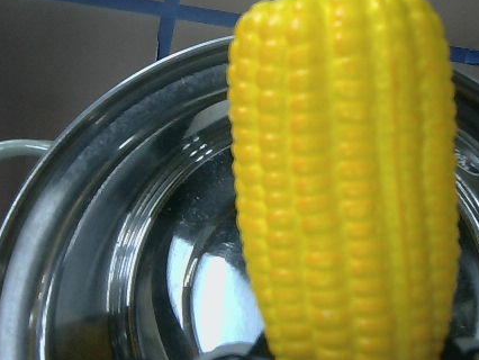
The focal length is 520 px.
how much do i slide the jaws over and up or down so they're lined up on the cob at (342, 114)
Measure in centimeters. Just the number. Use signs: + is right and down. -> (-0.4, -6.5)
